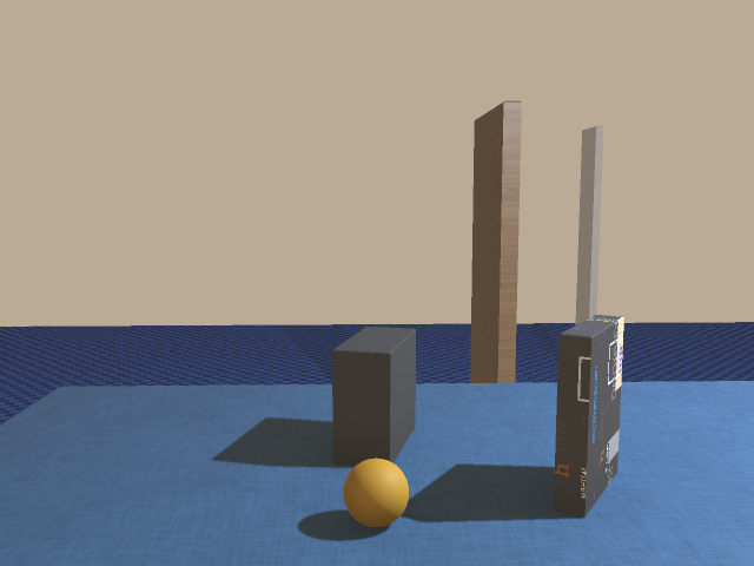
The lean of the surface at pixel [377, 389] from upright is 0 degrees.
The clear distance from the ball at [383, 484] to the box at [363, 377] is 67 millimeters.
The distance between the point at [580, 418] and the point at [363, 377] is 157 millimeters.
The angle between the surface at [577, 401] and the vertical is 0 degrees.
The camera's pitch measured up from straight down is 83 degrees.
